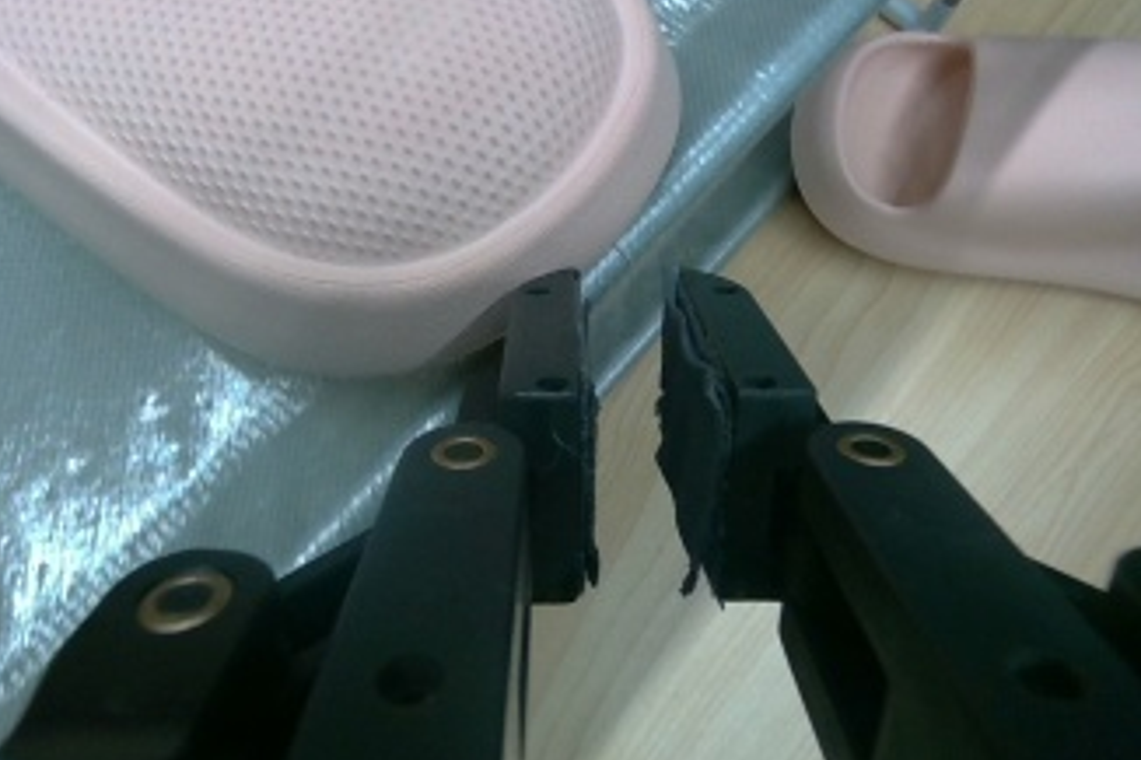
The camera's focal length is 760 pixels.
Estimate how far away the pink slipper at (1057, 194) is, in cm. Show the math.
Real size ≈ 9.5 cm
Edge pixels: (1043, 281), (1084, 39)
Size in the image = √((1084 − 1043)² + (281 − 39)²) = 245 px
Distance = focal length × real size ÷ size in the image = 760 × 9.5 ÷ 245 = 29.5 cm
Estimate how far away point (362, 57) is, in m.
0.13
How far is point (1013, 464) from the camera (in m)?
0.32
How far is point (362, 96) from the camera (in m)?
0.13
